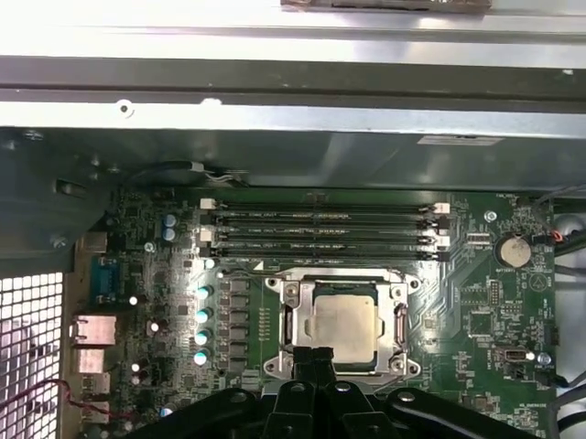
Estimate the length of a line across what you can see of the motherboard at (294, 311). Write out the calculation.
Real size ~ 29.9 cm
Edge pixels: (88, 311), (553, 312)
Size in the image = sqrt((553 - 88)**2 + (312 - 311)**2) = 465 px
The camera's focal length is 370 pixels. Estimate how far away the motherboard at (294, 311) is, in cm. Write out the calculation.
Distance = focal length * real size / size in the image = 370 * 29.9 / 465 = 23.8 cm
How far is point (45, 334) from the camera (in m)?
0.188
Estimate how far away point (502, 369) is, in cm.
23.9
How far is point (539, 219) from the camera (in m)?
0.238
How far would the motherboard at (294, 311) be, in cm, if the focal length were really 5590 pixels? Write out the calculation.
Distance = focal length * real size / size in the image = 5590 * 29.9 / 465 = 359.4 cm
